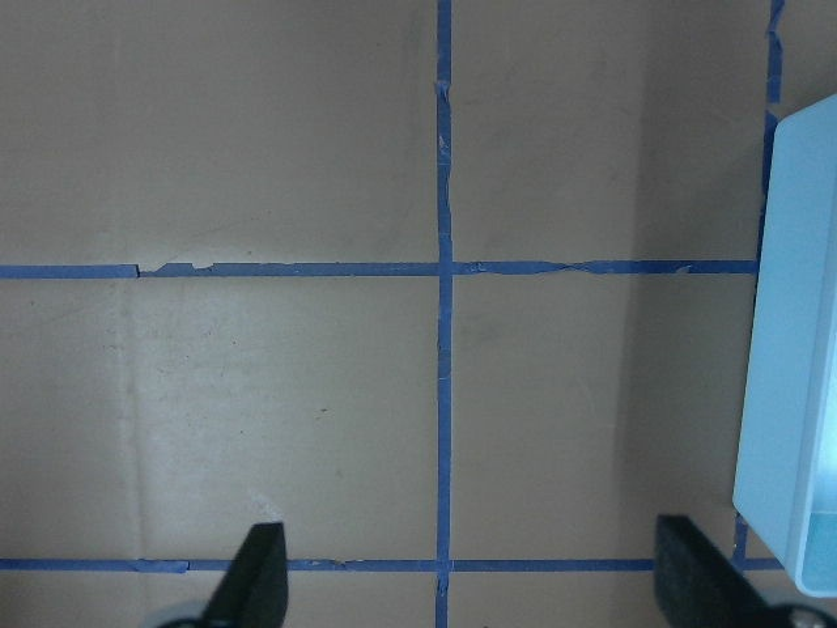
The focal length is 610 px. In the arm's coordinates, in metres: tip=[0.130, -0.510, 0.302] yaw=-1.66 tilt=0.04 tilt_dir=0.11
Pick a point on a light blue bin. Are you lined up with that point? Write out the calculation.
Light blue bin: pixel (786, 480)
Where the gripper would land: (441, 360)
Gap right in the picture: about 0.223 m
Gap up in the picture: about -0.074 m
Picture right, in the arm's axes = (cos(yaw), sin(yaw)) = (cos(-1.66), sin(-1.66)) = (-0.089, -0.996)
Picture up, in the arm's axes = (-sin(yaw), cos(yaw)) = (0.996, -0.089)
Move = gap right * picture right + gap up * picture up = 0.223 * (-0.089, -0.996) + (-0.074) * (0.996, -0.089) = (-0.094, -0.216) m
New position = tip + move = (0.130, -0.510) + (-0.094, -0.216) = (0.036, -0.726) m
Distance to move = sqrt((-0.094)^2 + (-0.216)^2) = 0.236 m
Lined up (within 0.02 m)? 0.236 >= 0.02, so no
